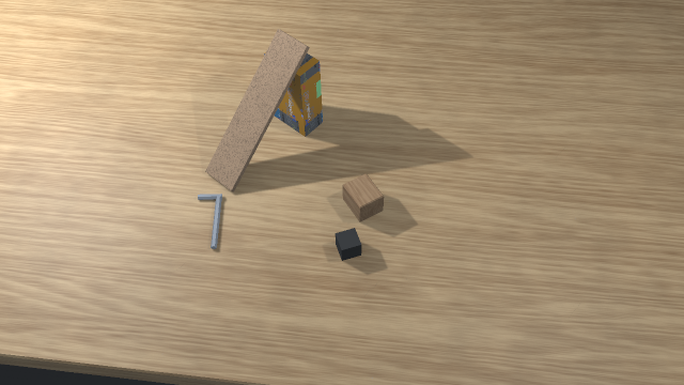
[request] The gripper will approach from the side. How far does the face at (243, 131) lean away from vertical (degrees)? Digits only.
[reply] 48
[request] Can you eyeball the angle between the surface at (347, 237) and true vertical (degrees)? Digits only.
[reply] 90
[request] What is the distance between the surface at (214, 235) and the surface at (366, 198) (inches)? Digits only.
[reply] 7.4
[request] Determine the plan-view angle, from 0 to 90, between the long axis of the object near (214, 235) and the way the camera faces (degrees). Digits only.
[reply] 0
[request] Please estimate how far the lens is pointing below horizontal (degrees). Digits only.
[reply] 54
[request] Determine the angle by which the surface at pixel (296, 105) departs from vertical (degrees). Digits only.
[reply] 0
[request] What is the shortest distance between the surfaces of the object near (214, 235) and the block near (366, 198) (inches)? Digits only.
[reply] 6.0
